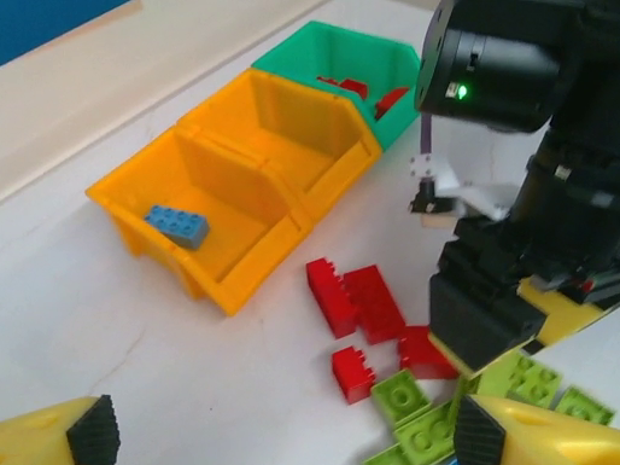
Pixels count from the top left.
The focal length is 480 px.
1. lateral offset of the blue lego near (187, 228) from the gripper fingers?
92 millimetres left, approximately.
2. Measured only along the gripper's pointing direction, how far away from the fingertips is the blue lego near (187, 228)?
Estimated 364 millimetres.
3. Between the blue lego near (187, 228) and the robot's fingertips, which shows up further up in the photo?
The blue lego near (187, 228) is further up in the photo.
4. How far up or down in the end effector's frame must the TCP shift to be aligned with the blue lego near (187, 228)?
Move the gripper 121 millimetres down.
